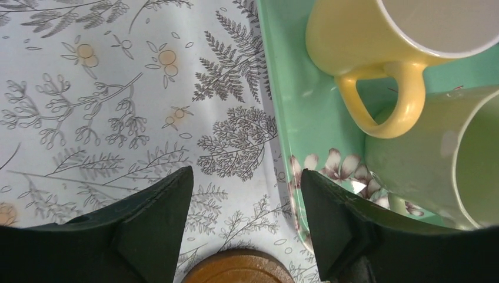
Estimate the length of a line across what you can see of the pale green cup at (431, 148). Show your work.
Actual span ~ 7.6 cm
Edge pixels: (431, 94), (431, 211)
Apparent span = 211 - 94 = 117 px
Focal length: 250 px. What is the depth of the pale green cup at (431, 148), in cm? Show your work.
Depth = focal length * actual span / apparent span = 250 * 7.6 / 117 = 16.2 cm
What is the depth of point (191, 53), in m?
0.19
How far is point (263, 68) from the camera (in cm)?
20.2
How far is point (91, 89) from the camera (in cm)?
18.5
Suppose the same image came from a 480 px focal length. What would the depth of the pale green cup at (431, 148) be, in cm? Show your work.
Depth = focal length * actual span / apparent span = 480 * 7.6 / 117 = 31.2 cm
